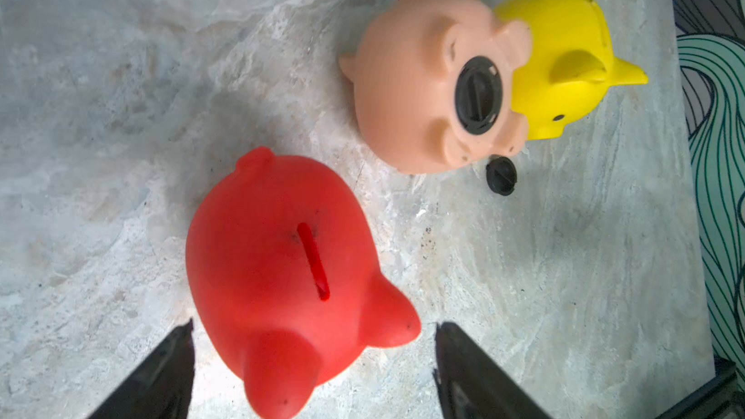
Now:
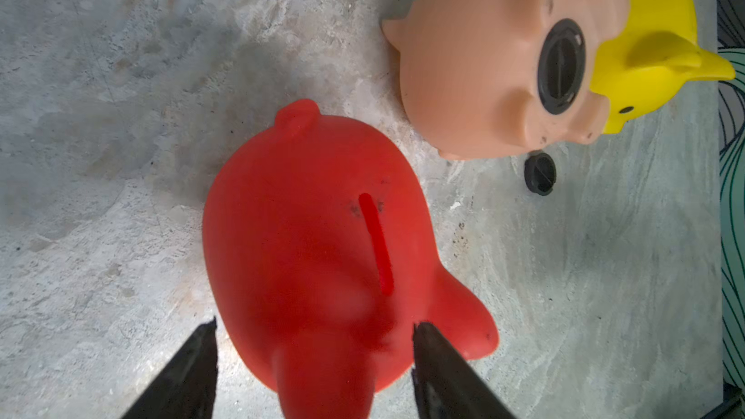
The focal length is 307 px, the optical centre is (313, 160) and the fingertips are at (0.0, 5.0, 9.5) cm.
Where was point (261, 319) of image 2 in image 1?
[230, 327]
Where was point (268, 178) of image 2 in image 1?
[230, 215]
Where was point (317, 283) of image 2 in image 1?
[269, 296]
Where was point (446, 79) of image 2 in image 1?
[387, 111]
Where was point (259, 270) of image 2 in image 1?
[226, 288]
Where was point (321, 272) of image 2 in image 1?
[272, 287]
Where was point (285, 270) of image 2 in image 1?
[245, 288]
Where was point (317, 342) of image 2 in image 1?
[269, 339]
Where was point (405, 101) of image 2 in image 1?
[362, 127]
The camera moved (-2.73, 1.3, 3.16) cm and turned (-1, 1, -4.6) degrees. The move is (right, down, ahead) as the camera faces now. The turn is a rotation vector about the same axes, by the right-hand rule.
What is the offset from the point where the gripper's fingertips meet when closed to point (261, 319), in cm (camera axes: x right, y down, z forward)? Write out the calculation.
Same point in image 1: (230, 327)
Lens distortion: small
Corrected for the turn = (230, 327) rotated by (1, -1, 4.6) degrees = (212, 314)
Disparity in x = 212 - 261 = -49 px
Pixels from centre = 212 - 313 = -101 px
Depth = (focal length * move right - pixels from centre * move ahead) / disparity = (307 * (-2.73) - (-101) * 3.16) / (-49) = (-838.11 - (-319.16)) / (-49) = -518.95 / (-49) = 10.6 cm
Right of the camera ~ -1.8 cm
Down from the camera ~ 5.1 cm
Offset = (right, down, depth) - fingertips = (-1.8, 5.1, 10.6) - (0.0, 5.0, 9.5) = (-1.8, 0.1, 1.1) cm
Between the fingers? maybe
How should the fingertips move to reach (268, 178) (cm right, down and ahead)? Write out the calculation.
Same point in image 1: (230, 215)
Lens distortion: small
Corrected for the turn = (230, 215) rotated by (1, -1, 4.6) degrees = (221, 203)
Disparity in x = 221 - 268 = -47 px
Pixels from centre = 221 - 313 = -92 px
Depth = (focal length * move right - pixels from centre * move ahead) / disparity = (307 * (-2.73) - (-92) * 3.16) / (-47) = (-838.11 - (-290.72)) / (-47) = -547.39 / (-47) = 11.6 cm
Right of the camera = (x - centre x) * depth / focal length = (268 - 313) * 11.6 / 307 = -1.7 cm
Down from the camera = (y - centre y) * depth / focal length = (178 - 160) * 11.6 / 307 = 0.7 cm
Offset = (right, down, depth) - fingertips = (-1.7, 0.7, 11.6) - (0.0, 5.0, 9.5) = (-1.7, -4.3, 2.1) cm
Between the fingers? no
